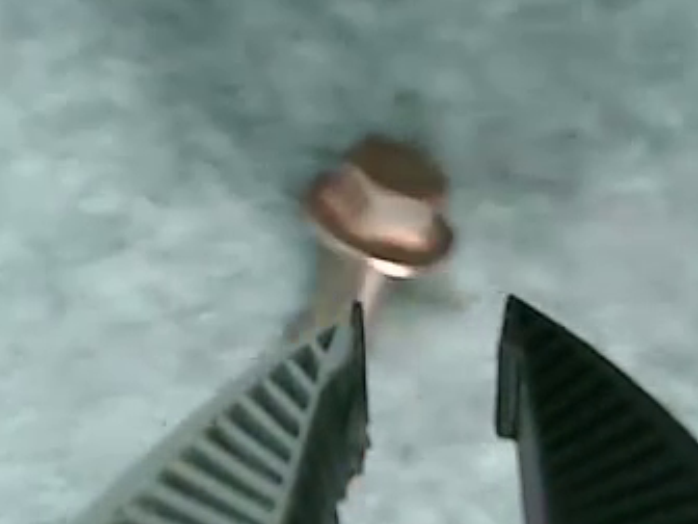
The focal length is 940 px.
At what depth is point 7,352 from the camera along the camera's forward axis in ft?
0.511

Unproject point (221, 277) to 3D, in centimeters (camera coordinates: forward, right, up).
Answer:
(14.8, -1.9, -0.2)

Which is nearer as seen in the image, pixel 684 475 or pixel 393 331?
pixel 684 475

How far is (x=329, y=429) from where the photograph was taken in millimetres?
112

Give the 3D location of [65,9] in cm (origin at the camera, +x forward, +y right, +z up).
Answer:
(13.0, -3.7, 3.4)

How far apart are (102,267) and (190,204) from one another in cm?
1.7

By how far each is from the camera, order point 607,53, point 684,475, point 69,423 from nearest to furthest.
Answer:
point 684,475, point 607,53, point 69,423

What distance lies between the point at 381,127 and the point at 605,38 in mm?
34

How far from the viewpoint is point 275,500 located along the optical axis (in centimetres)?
9.5

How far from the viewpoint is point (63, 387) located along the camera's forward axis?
159 mm

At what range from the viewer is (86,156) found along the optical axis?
0.139 m

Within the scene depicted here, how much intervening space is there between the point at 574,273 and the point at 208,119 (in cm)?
6.1

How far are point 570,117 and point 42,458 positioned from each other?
0.344 ft

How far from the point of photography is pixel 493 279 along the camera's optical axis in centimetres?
14.8

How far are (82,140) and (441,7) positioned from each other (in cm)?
5.4

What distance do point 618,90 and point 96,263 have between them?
0.268ft

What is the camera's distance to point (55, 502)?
0.172 meters

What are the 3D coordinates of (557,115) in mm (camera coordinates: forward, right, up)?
(133, 30, 21)

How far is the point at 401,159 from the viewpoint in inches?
5.43

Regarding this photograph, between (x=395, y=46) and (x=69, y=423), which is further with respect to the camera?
(x=69, y=423)

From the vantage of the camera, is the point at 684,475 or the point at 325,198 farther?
the point at 325,198

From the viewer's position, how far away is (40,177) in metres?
0.140

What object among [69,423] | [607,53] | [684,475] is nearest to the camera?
[684,475]
